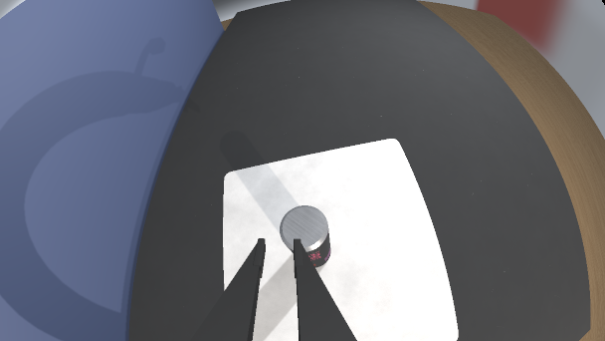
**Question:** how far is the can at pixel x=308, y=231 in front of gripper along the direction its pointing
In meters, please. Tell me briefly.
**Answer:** Around 0.067 metres to go.

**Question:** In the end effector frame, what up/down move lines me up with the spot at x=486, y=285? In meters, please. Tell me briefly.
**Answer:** Nudge it 0.151 metres down.

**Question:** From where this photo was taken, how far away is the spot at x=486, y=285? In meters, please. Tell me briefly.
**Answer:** About 0.242 metres from the camera.

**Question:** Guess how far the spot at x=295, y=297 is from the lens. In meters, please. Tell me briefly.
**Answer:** 0.316 metres.

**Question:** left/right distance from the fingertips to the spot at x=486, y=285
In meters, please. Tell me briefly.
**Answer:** Estimate: 0.339 metres right.

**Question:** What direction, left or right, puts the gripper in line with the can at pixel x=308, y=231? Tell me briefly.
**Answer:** Right for the can at pixel x=308, y=231.

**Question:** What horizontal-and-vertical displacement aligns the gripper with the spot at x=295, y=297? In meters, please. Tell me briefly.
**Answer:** Jog 0.018 metres right and 0.179 metres down.

